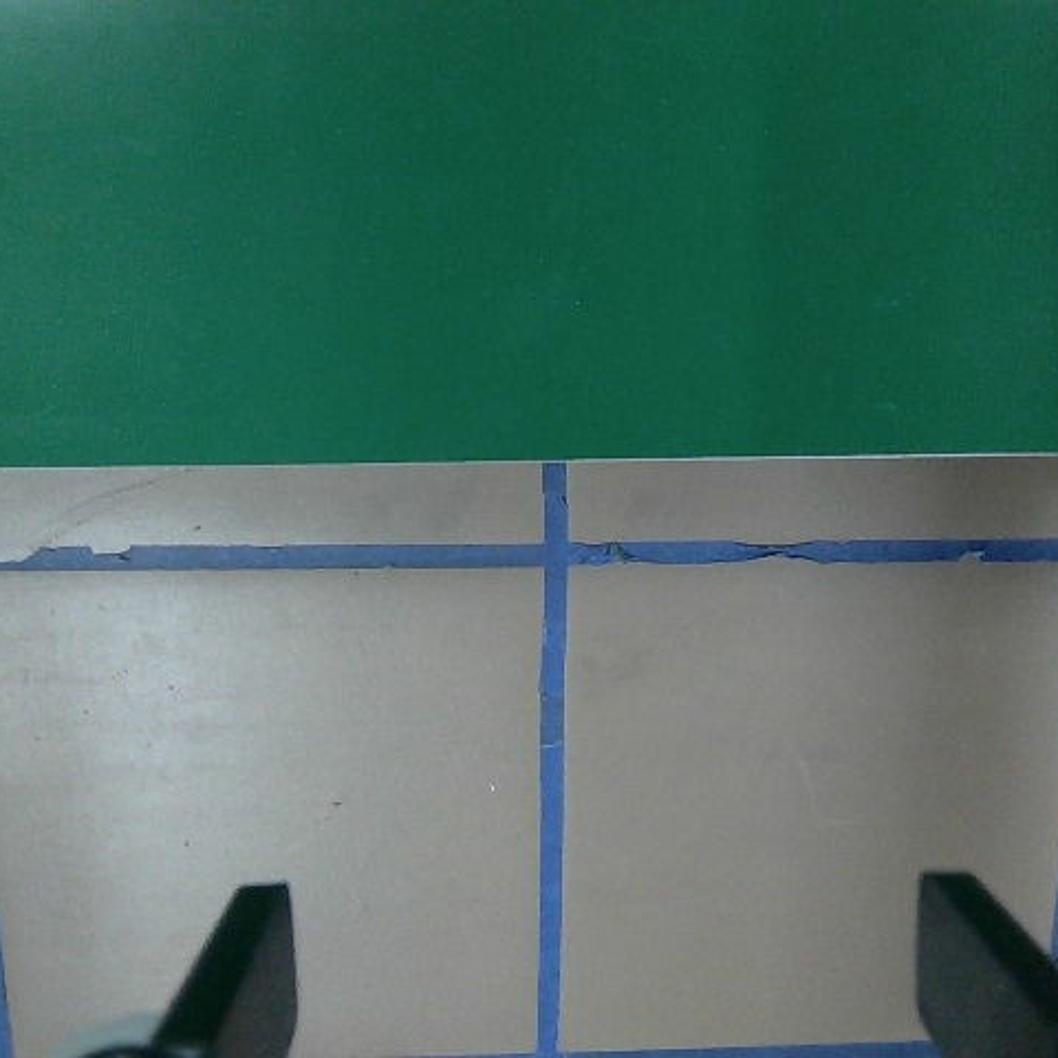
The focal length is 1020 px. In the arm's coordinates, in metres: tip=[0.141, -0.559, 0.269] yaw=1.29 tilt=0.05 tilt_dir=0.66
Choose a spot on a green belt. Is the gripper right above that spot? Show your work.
Green belt: pixel (521, 223)
Spot straight below the gripper: (529, 592)
Error right in the image ≈ -0.003 m
Error up in the image ≈ 0.137 m
Image right, in the arm's axes = (cos(yaw), sin(yaw)) = (cos(1.29), sin(1.29)) = (0.277, 0.961)
Image up, in the arm's axes = (-sin(yaw), cos(yaw)) = (-0.961, 0.277)
Move = error right × image right + error up × image up = -0.003 × (0.277, 0.961) + 0.137 × (-0.961, 0.277) = (-0.132, 0.035) m
New position = tip + move = (0.141, -0.559) + (-0.132, 0.035) = (0.009, -0.524) m
Distance to move = √((-0.132)² + 0.035²) = 0.137 m
Lined up (within 0.02 m)? 0.137 ≥ 0.02, so no
